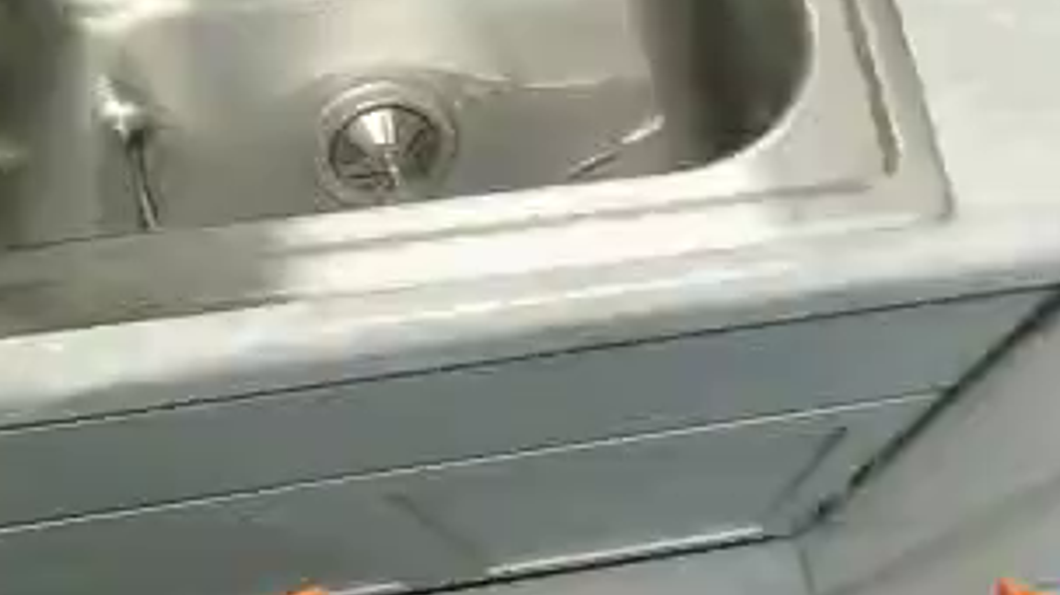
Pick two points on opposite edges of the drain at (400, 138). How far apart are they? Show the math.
Real size ~ 10.3 cm
Endpoints: (323, 138), (456, 138)
Apparent size = 456 - 323 = 133 px
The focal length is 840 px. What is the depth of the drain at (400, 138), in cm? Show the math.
Distance = focal length * real size / apparent size = 840 * 10.3 / 133 = 65.1 cm
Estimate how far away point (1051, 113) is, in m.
0.411
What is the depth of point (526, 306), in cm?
38.7
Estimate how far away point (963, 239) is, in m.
0.398
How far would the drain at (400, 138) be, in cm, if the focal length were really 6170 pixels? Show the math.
Distance = focal length * real size / apparent size = 6170 * 10.3 / 133 = 477.8 cm
